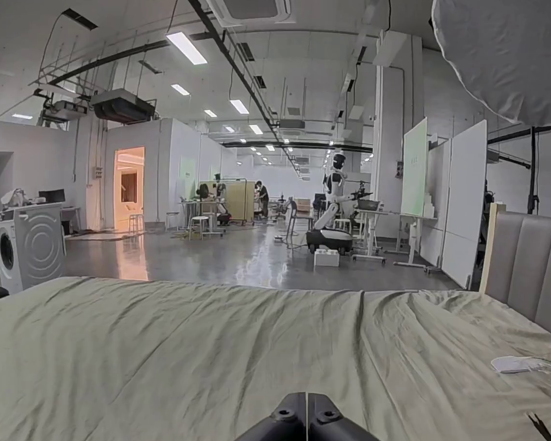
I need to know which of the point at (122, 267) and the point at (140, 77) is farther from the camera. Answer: Between the point at (122, 267) and the point at (140, 77), the object deeper in the scene is the point at (140, 77).
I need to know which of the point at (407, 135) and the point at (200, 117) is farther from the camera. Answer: Between the point at (407, 135) and the point at (200, 117), the object deeper in the scene is the point at (200, 117).
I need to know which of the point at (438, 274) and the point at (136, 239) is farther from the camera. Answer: Between the point at (438, 274) and the point at (136, 239), the object deeper in the scene is the point at (136, 239).
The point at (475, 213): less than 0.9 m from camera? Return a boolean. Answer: False
